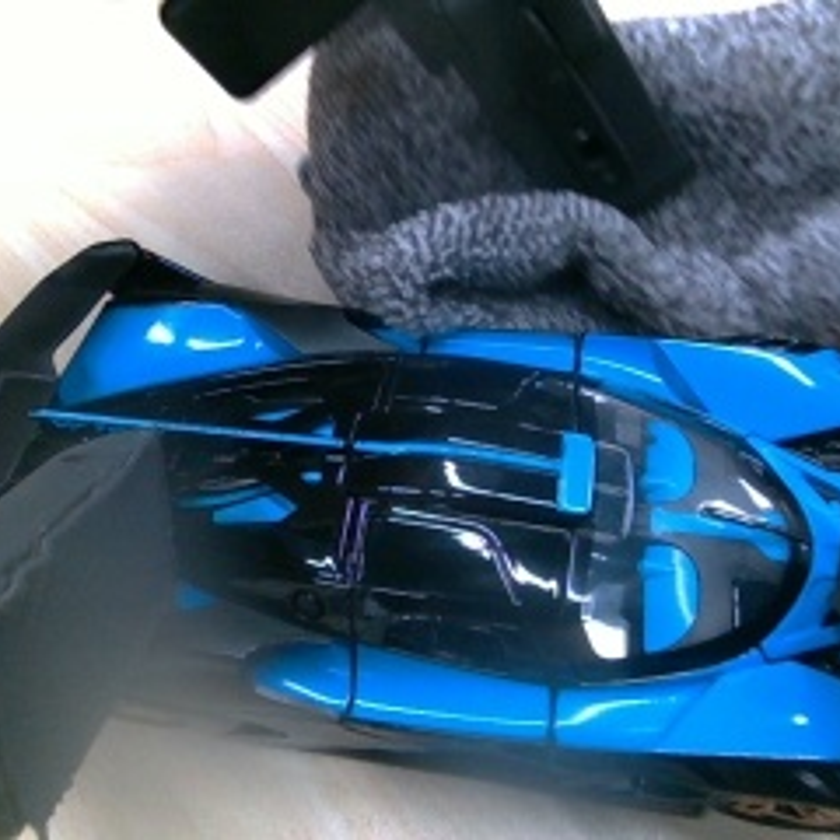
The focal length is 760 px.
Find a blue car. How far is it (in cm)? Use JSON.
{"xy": [512, 519], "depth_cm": 9.4}
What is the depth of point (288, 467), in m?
0.101
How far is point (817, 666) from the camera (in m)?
0.092
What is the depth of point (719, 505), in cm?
10.2
